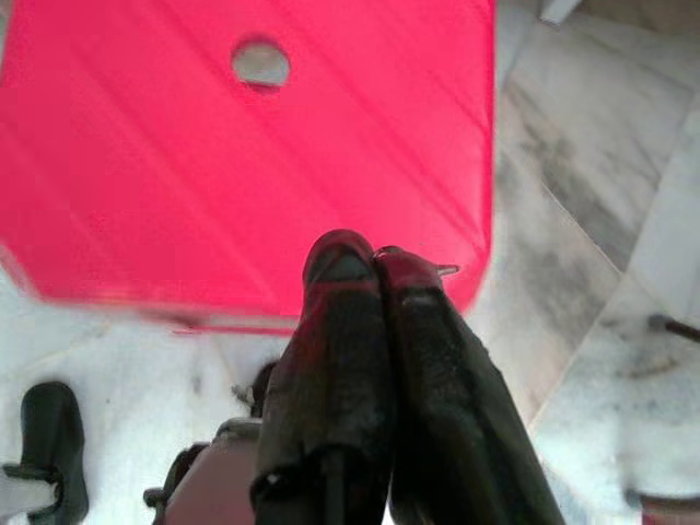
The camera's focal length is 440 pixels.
[INFO] estimated depth of the red stool located at column 219, row 164: 243 millimetres
[INFO] distance from camera to the surface at column 590, row 335: 694 millimetres
[INFO] the surface at column 590, row 335–the red stool located at column 219, row 164 distance: 657 millimetres
[INFO] the surface at column 214, row 206/the surface at column 632, row 115 farther from lens: the surface at column 632, row 115
[INFO] lens-to-surface at column 486, row 255 distance: 254 millimetres
[INFO] depth of the surface at column 237, row 146: 245 millimetres
[INFO] the surface at column 529, row 348 distance to camera: 681 millimetres
